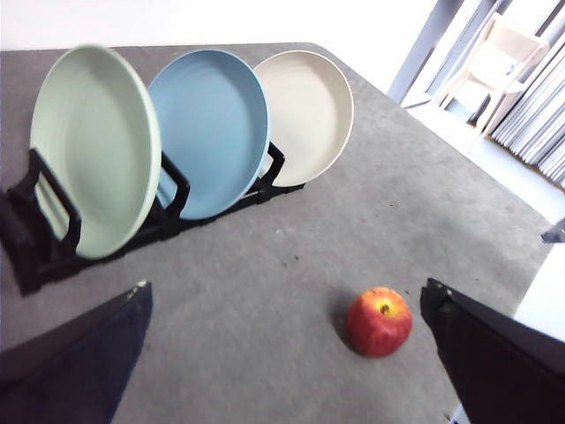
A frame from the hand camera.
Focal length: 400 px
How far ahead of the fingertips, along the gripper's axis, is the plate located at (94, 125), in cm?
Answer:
32 cm
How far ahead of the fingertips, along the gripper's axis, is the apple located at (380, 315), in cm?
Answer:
24 cm
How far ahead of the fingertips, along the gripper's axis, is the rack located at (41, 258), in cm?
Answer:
23 cm
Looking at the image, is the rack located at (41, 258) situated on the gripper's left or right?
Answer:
Left
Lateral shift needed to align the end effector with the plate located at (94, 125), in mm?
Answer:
205 mm left
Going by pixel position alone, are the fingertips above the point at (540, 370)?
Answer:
Yes
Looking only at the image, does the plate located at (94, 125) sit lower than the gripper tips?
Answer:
No
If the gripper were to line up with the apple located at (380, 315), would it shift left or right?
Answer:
Right
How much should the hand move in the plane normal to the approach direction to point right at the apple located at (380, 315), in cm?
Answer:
10 cm right, then 18 cm down
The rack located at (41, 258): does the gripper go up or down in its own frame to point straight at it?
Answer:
Down
